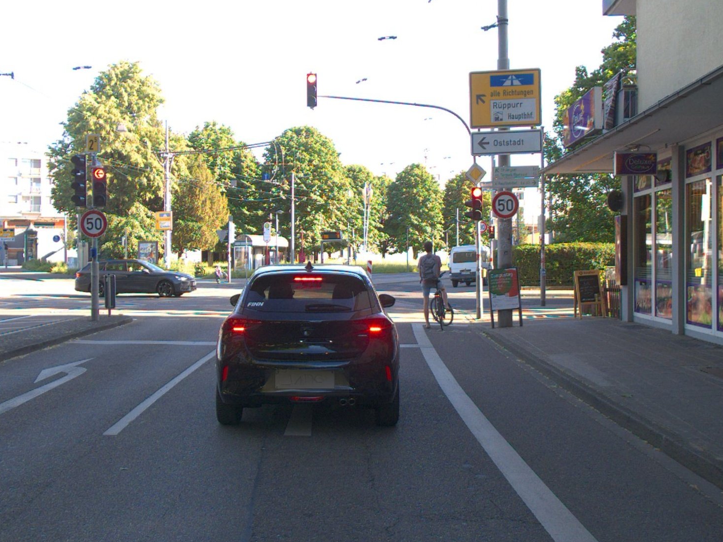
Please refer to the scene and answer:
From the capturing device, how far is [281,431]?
6950mm

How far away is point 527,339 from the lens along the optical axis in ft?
46.1

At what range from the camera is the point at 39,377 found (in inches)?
395

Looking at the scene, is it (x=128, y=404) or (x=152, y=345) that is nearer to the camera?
(x=128, y=404)

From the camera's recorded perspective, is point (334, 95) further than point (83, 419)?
Yes

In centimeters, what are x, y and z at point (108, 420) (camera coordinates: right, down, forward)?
(-237, 134, 744)

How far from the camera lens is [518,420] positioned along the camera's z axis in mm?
7744

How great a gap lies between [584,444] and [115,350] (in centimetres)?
861

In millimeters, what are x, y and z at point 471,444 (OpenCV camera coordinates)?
(932, 1409, 6841)

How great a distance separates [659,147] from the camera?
48.0 feet

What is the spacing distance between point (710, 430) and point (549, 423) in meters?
1.41

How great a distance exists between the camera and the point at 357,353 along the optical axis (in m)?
6.97

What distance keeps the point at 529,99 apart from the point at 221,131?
2433 inches

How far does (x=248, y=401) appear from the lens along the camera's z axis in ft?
22.8

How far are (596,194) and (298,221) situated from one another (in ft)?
124

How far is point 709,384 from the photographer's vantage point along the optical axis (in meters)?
8.65

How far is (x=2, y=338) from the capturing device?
48.2 ft

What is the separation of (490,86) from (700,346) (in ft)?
25.2

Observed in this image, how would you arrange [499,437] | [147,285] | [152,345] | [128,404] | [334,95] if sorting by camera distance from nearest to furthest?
1. [499,437]
2. [128,404]
3. [152,345]
4. [334,95]
5. [147,285]

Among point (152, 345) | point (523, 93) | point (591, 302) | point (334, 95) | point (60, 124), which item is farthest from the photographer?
point (60, 124)

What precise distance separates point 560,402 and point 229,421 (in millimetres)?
3686

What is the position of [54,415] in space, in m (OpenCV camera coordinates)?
(-2.99, 1.34, 7.69)
